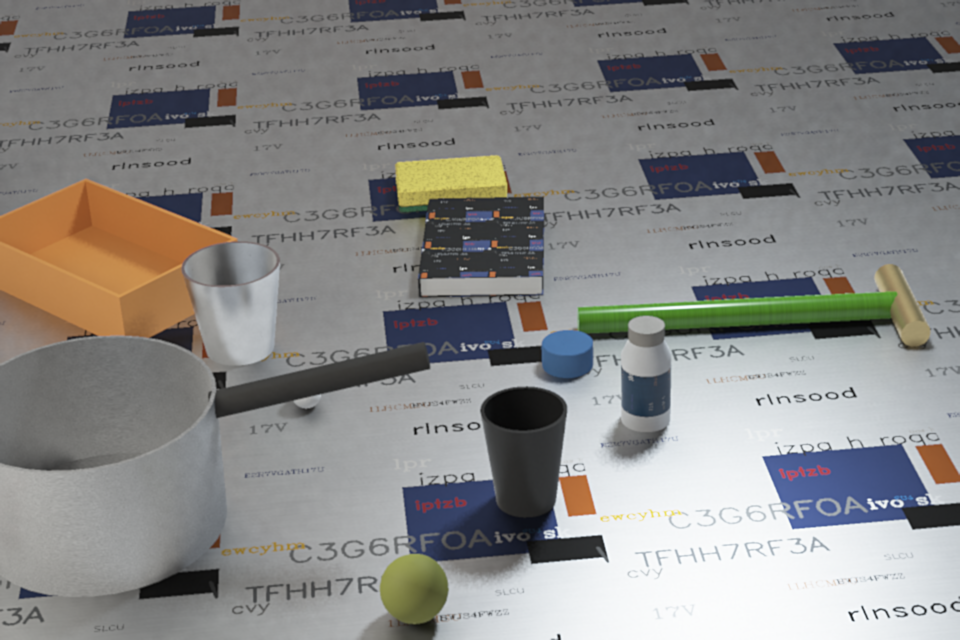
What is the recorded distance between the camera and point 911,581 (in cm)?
140.0

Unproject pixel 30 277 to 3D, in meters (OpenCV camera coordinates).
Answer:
(-0.434, -0.041, 1.810)

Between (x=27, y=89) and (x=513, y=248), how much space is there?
78.3 centimetres

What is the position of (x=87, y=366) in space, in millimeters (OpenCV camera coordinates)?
(-323, 38, 1544)

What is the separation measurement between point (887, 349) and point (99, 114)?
3.352ft

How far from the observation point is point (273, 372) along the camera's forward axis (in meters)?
1.70

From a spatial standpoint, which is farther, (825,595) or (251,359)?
(251,359)

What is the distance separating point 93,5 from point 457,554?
1.38 meters

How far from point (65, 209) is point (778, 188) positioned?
0.75 meters

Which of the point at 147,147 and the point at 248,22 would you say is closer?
the point at 147,147

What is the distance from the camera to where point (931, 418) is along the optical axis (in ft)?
5.22

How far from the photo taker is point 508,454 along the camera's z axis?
145.5 centimetres

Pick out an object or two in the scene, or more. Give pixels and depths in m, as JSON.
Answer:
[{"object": "sponge", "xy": [448, 180], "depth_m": 1.981}, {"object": "bottle", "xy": [646, 376], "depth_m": 1.564}]

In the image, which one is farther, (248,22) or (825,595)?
(248,22)

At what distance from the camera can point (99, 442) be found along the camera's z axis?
1578 mm

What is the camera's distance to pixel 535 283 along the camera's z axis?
1803mm

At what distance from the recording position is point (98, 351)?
5.049ft

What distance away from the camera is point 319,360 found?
1.72 meters
